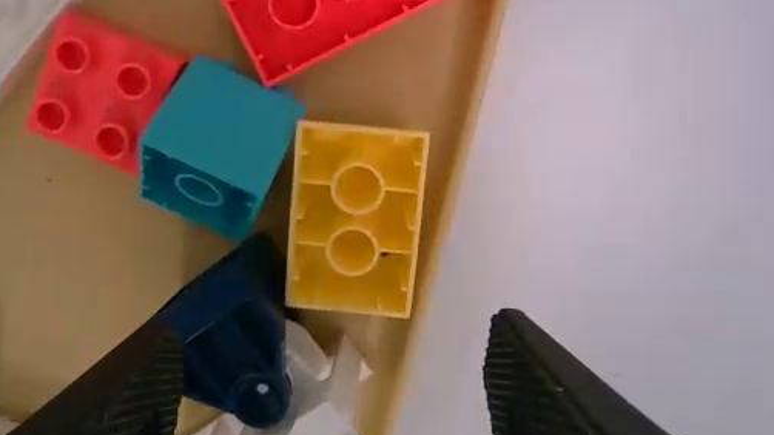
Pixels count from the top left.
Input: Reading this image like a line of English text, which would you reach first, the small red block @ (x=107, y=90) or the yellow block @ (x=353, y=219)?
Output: the small red block
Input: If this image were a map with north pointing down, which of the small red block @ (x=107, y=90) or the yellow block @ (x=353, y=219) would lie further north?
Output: the yellow block
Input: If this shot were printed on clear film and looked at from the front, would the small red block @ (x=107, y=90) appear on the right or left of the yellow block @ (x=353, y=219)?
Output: left
